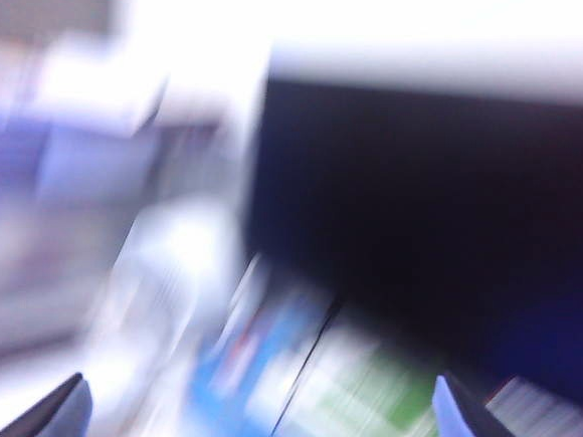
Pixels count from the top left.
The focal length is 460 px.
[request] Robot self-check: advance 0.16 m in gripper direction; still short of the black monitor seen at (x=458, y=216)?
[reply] yes
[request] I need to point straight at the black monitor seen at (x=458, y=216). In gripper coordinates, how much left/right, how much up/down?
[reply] right by 16.2 cm, then down by 18.8 cm
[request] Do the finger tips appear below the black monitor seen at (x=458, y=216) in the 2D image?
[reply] yes
